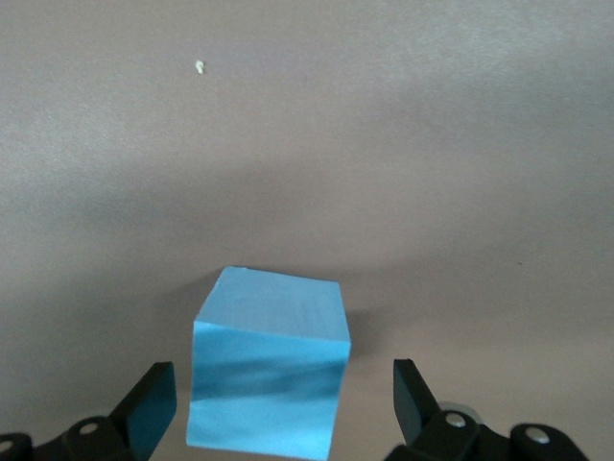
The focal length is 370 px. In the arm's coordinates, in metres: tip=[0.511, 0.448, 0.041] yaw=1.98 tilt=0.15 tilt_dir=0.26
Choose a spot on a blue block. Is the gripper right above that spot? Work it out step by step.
Blue block: pixel (269, 379)
Going straight down, the gripper lands at: (284, 367)
Gap right in the picture ≈ -0.004 m
Gap up in the picture ≈ 0.009 m (measured in the arm's xy plane; from this camera angle, the point appears below the landing spot)
Picture right, in the arm's axes = (cos(yaw), sin(yaw)) = (cos(1.98), sin(1.98)) = (-0.398, 0.917)
Picture up, in the arm's axes = (-sin(yaw), cos(yaw)) = (-0.917, -0.398)
Move = gap right * picture right + gap up * picture up = -0.004 * (-0.398, 0.917) + 0.009 * (-0.917, -0.398) = (-0.007, -0.007) m
New position = tip + move = (0.511, 0.448) + (-0.007, -0.007) = (0.504, 0.441) m
Length of the move = sqrt((-0.007)^2 + (-0.007)^2) = 0.010 m
Lined up (within 0.02 m)? 0.010 < 0.02, so yes
